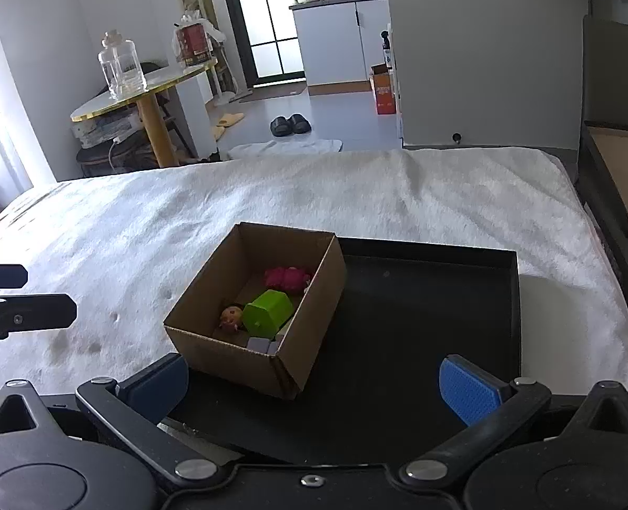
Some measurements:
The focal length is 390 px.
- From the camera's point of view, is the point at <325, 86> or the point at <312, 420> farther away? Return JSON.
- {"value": "point at <325, 86>"}
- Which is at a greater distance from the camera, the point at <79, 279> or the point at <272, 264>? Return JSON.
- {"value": "point at <79, 279>"}
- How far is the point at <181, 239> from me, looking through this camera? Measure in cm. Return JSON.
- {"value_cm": 69.7}
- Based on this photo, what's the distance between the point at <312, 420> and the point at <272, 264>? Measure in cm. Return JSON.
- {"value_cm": 22.3}
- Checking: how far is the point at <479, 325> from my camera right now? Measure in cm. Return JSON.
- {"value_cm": 42.1}
